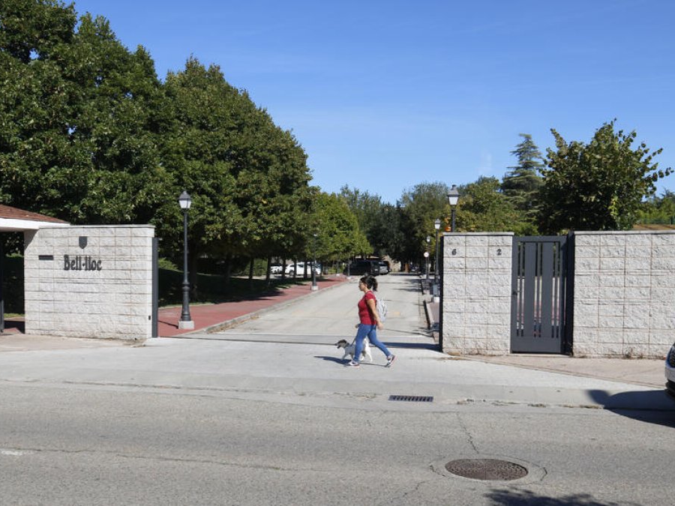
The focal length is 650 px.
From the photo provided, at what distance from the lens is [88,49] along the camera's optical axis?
23.0 meters

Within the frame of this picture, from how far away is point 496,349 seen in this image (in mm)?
13448

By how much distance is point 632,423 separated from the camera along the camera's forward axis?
8.40 metres

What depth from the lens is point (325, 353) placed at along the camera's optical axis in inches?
555

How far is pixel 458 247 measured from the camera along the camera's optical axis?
13354mm

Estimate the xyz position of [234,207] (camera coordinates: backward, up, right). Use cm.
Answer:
(-2840, 200, -452)

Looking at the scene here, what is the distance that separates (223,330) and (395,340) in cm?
605

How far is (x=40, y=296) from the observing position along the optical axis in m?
16.1

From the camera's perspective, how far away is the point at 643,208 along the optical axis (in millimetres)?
21640

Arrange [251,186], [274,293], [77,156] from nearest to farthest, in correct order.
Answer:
[77,156], [251,186], [274,293]

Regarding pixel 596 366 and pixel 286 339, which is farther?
pixel 286 339

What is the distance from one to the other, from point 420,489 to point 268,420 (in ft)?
9.89

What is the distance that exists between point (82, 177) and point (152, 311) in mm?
7414

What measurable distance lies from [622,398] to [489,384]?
6.26 ft

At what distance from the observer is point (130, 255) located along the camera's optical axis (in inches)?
604

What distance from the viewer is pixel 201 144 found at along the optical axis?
28297 millimetres

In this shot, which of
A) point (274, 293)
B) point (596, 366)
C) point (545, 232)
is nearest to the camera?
point (596, 366)

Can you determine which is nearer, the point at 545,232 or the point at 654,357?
the point at 654,357

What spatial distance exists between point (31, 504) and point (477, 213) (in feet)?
175

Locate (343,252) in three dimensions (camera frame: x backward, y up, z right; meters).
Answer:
(-63.91, 0.07, 0.59)

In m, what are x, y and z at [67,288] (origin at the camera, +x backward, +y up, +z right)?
(-15.84, -0.89, -6.69)

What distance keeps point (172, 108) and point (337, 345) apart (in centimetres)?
1891

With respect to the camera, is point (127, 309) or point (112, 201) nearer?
point (127, 309)
